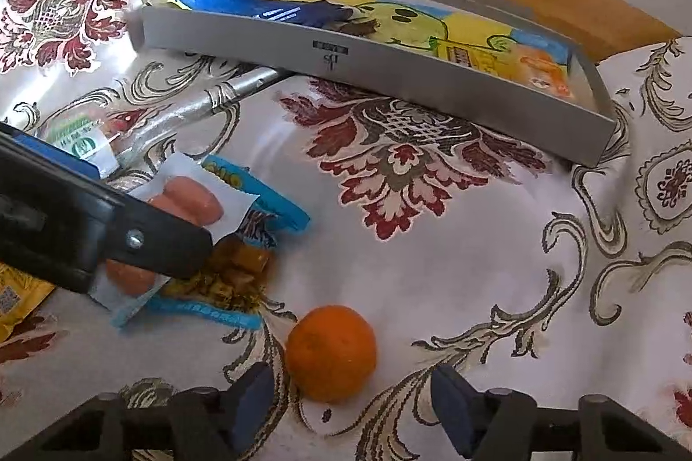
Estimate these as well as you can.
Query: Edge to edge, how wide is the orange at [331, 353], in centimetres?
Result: Approximately 3.7 cm.
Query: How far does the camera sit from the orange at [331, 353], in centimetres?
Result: Close to 15.6 cm.
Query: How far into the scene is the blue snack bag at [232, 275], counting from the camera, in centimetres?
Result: Close to 20.5 cm.
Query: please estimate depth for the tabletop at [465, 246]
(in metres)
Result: Around 0.201 m.
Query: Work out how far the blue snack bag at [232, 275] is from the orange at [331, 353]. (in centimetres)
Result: Best guess: 7.5 cm.
